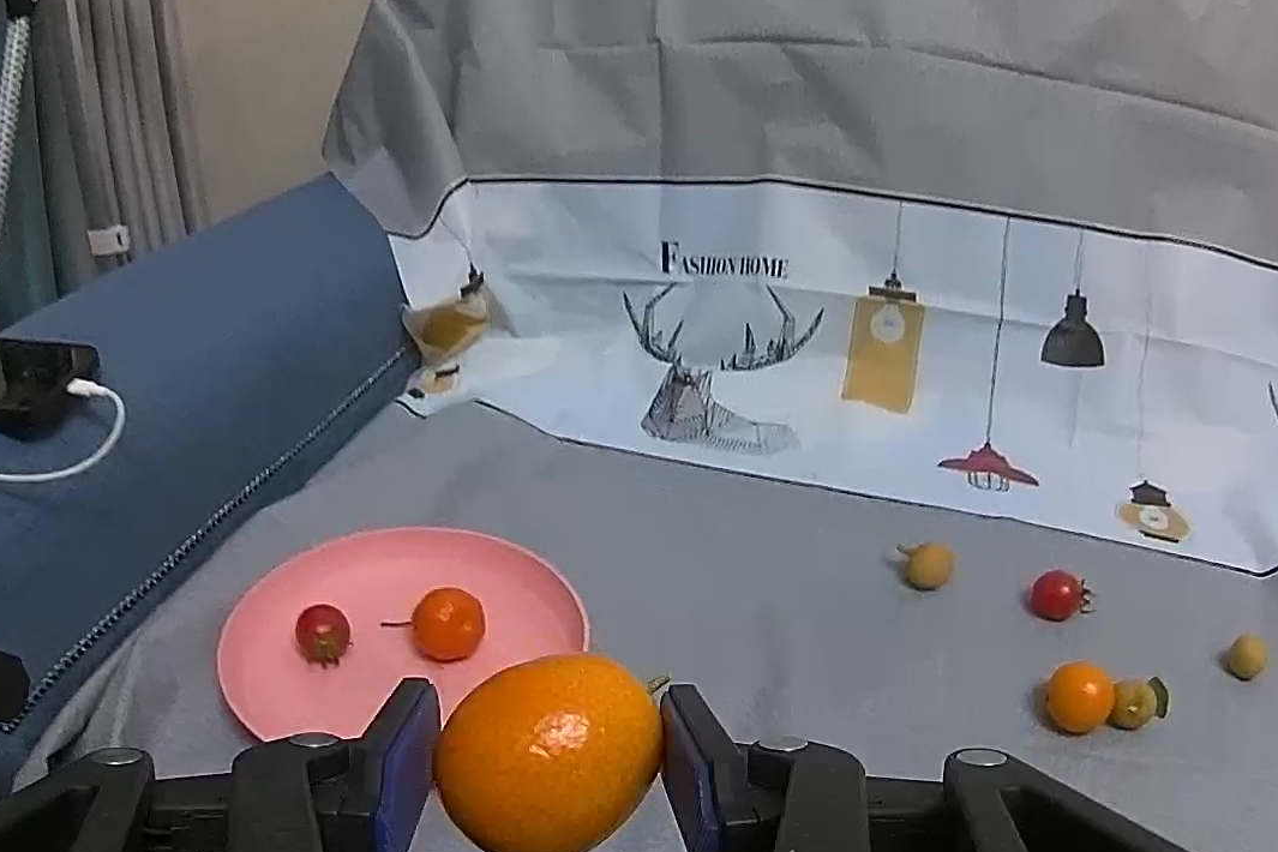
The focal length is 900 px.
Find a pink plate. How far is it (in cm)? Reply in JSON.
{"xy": [376, 574], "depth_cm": 54.0}
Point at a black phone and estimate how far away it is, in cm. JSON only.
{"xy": [3, 384], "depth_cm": 42.4}
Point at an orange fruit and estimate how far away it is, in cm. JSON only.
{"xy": [543, 763], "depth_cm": 11.7}
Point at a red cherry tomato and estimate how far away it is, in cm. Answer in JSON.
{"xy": [1055, 595], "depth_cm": 48.5}
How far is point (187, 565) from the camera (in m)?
0.529
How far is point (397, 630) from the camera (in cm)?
50.4
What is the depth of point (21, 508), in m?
0.400
